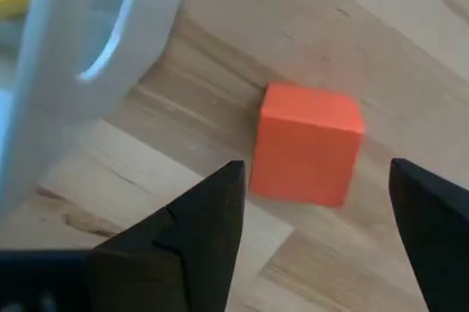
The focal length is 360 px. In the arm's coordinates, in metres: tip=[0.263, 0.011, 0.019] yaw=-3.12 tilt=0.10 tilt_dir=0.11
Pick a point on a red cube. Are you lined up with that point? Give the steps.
Red cube: at (308, 144)
Where the gripper would land: (320, 170)
Gap right in the image: about -0.004 m
Gap up in the image: about 0.009 m
Image right, in the arm's axes = (cos(yaw), sin(yaw)) = (cos(-3.12), sin(-3.12)) = (-1.000, -0.022)
Image up, in the arm's axes = (-sin(yaw), cos(yaw)) = (0.022, -1.000)
Move = gap right * image right + gap up * image up = -0.004 * (-1.000, -0.022) + 0.009 * (0.022, -1.000) = (0.004, -0.009) m
Target = tip + move = (0.263, 0.011) + (0.004, -0.009) = (0.267, 0.002) m
Distance to move = sqrt(0.004^2 + (-0.009)^2) = 0.010 m
Lined up (within 0.02 m)? 0.010 < 0.02, so yes
